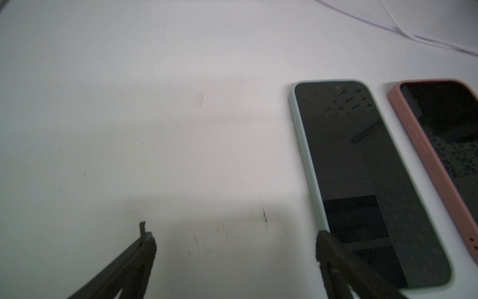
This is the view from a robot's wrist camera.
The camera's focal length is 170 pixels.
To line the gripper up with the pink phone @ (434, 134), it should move 16.3 centimeters to the right and 3.4 centimeters up.
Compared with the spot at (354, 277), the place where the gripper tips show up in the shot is higher.
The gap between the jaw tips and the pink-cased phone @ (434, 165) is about 16.1 centimeters.
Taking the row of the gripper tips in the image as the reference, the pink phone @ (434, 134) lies above it.
